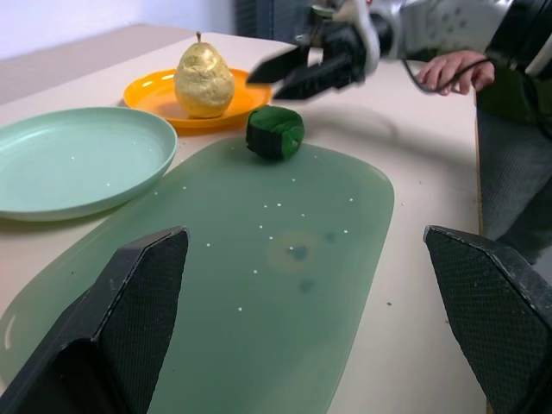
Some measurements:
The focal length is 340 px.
real distance the spot at (212, 147) to the spot at (383, 235)	0.204 metres.
distance camera to the spot at (10, 143)	0.340 metres.
the spot at (72, 270) distance to camera	0.233 metres.
the spot at (72, 270) to the spot at (319, 353) straight line	0.175 metres.
range to the spot at (404, 314)	0.220 metres.
lens-to-spot at (319, 353) distance	0.196 metres.
the spot at (383, 235) z-depth	0.276 metres.
the spot at (212, 147) distance from lens	0.372 metres.
